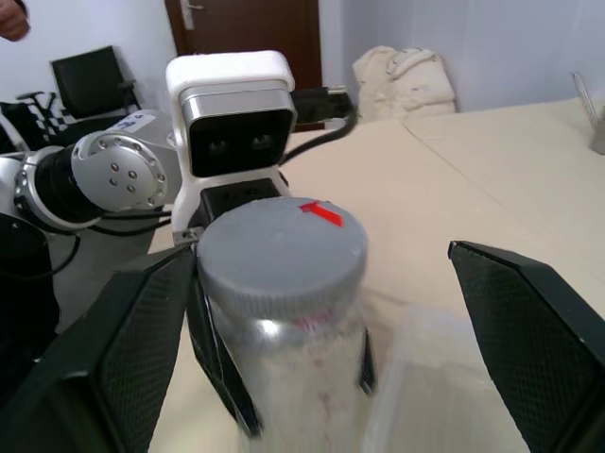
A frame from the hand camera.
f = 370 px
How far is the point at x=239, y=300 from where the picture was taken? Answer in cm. 9.0 cm
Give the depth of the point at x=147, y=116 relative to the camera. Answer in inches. 9.5 in
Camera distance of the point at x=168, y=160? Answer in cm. 23.2 cm
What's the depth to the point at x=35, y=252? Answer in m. 0.303 m
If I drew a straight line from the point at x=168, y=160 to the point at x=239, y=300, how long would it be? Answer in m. 0.166 m
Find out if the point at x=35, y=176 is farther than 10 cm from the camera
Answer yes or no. yes
